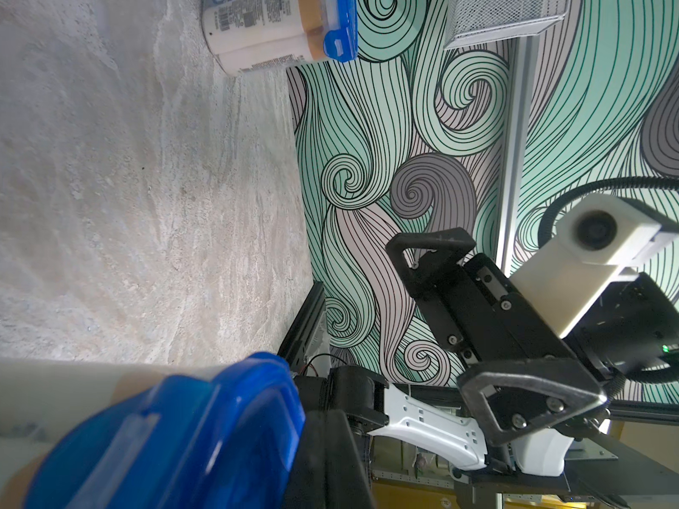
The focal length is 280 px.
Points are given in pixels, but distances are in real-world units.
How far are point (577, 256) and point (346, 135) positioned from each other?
0.494 metres

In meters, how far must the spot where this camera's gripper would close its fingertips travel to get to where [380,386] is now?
0.348

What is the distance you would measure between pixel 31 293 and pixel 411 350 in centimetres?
73.7

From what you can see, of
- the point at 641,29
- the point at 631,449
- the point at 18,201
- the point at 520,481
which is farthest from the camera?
the point at 631,449

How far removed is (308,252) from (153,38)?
1.360ft

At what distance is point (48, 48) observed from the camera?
0.149 meters

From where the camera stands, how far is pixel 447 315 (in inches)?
9.28

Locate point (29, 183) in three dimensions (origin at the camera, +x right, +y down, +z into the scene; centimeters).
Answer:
(-16.0, -3.5, 13.8)

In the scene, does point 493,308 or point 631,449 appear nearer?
point 493,308

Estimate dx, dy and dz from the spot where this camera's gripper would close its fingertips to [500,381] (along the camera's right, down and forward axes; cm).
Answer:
(8.8, 0.9, 5.7)

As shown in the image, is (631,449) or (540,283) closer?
(540,283)

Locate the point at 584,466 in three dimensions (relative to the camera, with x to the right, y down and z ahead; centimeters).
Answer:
(51.2, 41.8, 62.5)

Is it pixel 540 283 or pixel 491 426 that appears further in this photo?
pixel 540 283

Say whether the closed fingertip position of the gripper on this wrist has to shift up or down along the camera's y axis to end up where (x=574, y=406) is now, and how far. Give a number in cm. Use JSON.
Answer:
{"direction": "down", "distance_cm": 2.4}

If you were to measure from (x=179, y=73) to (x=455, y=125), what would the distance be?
1.626 feet

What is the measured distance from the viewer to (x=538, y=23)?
434 mm

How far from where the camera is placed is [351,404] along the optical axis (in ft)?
1.249

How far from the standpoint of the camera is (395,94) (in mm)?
566

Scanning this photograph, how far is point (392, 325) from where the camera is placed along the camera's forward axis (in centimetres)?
73.5

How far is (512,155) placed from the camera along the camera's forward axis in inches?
21.87

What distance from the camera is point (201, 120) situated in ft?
0.898

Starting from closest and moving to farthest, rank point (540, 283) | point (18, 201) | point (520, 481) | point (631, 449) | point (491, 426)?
1. point (18, 201)
2. point (491, 426)
3. point (540, 283)
4. point (520, 481)
5. point (631, 449)

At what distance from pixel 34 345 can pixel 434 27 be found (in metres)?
0.656

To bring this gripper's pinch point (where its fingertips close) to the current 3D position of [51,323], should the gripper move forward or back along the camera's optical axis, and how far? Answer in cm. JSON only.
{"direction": "forward", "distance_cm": 5.0}

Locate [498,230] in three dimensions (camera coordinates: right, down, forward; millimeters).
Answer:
(327, -44, 613)

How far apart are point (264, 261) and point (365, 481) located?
1.159 feet

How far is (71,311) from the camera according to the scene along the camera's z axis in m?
0.155
